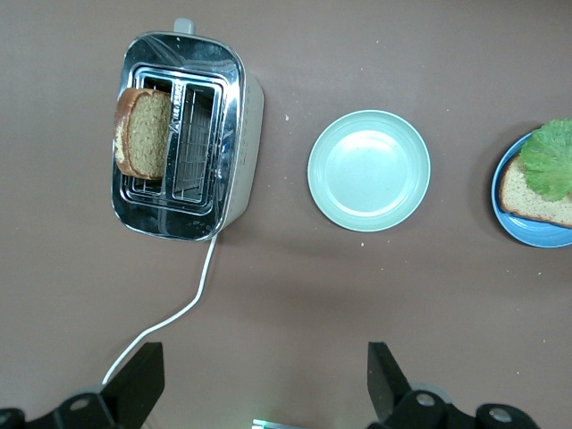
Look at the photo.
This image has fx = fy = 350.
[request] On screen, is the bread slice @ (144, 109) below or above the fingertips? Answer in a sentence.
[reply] In the image, the bread slice @ (144, 109) is above the fingertips.
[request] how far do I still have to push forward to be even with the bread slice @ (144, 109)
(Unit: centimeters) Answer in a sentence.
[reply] For the fingertips to be even with the bread slice @ (144, 109), the arm must advance 24.2 cm.
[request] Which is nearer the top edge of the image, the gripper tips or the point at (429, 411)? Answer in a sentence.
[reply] The gripper tips are closer to the top edge than the point at (429, 411).
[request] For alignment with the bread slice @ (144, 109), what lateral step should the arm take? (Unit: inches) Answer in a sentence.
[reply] Measured left/right from the fingertips, the bread slice @ (144, 109) sits 6.1 in to the left.
